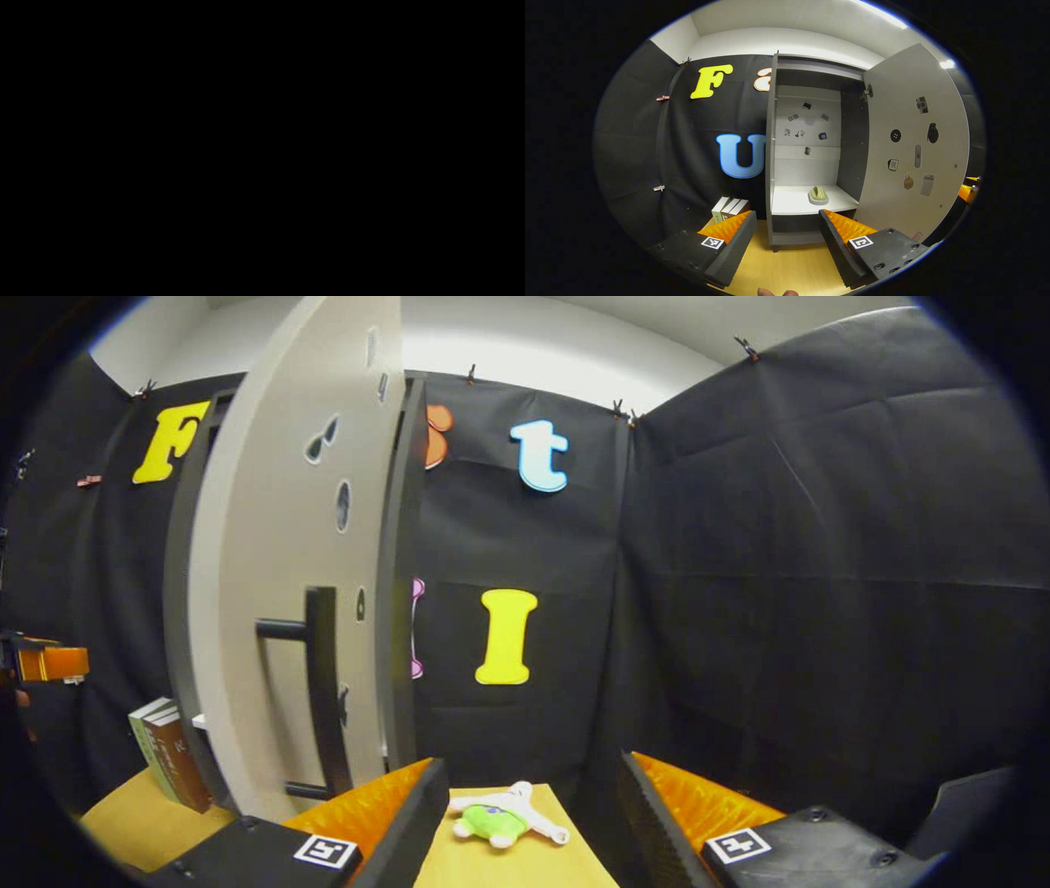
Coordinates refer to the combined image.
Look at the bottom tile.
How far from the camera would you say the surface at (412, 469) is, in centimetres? 49 centimetres from the camera.
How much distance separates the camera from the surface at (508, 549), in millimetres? About 940 millimetres.
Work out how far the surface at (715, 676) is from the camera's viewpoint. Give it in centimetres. Roughly 70 centimetres from the viewpoint.
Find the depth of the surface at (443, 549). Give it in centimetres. 88 centimetres.
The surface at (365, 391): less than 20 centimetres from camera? No
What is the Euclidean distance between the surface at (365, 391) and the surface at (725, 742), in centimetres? It's about 89 centimetres.
